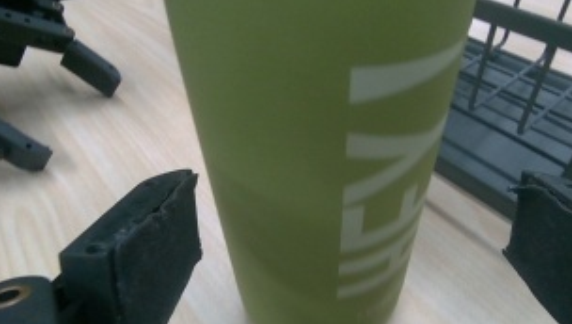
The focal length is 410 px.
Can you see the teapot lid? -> No.
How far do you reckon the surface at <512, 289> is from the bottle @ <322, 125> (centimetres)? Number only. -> 14.7
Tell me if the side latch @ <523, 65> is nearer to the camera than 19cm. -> No side latch visible.
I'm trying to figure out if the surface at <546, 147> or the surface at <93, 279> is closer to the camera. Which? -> surface at <93, 279>
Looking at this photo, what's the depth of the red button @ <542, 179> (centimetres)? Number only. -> Can't see any red button.
